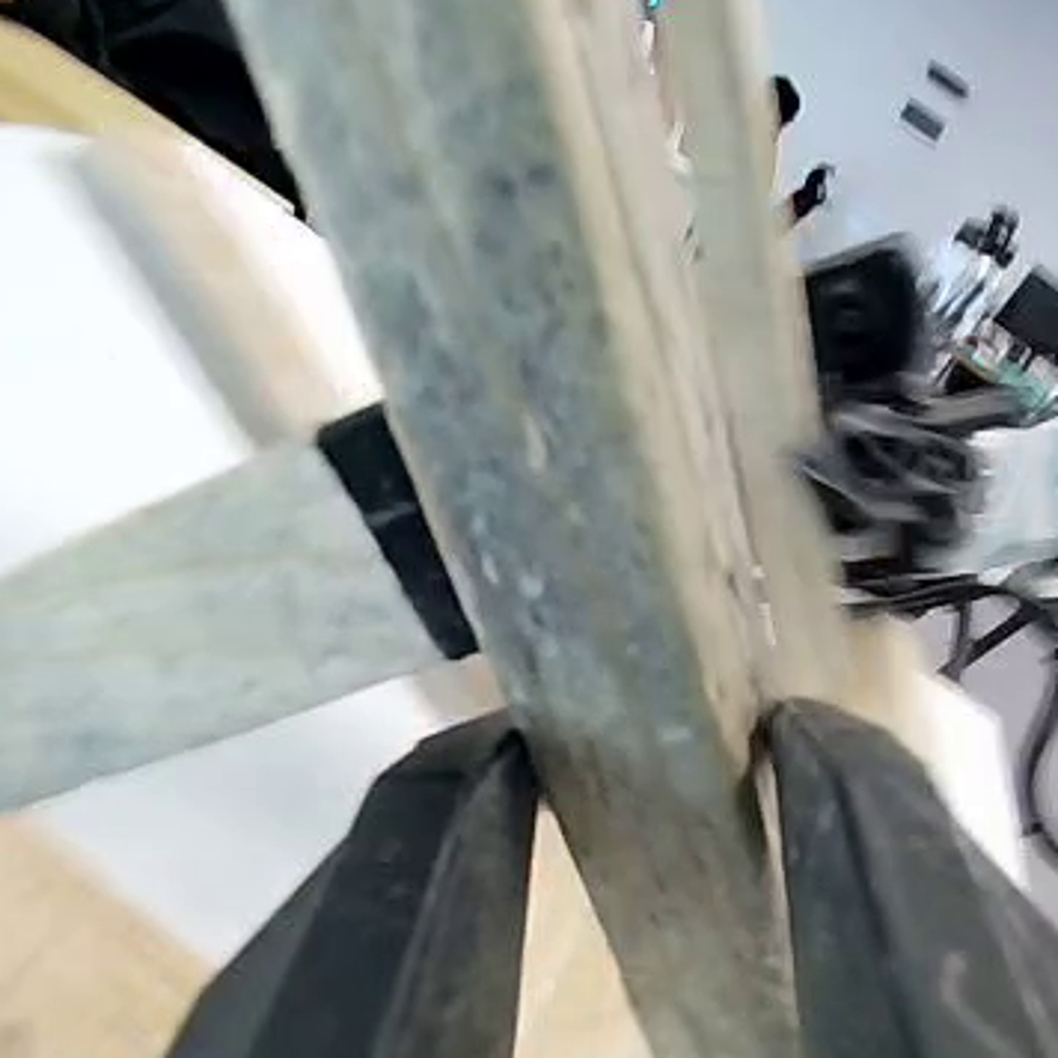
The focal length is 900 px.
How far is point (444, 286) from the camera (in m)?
0.07
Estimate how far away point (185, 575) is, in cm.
10.6
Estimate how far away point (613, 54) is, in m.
0.08
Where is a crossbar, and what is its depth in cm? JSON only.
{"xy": [69, 649], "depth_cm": 11.3}
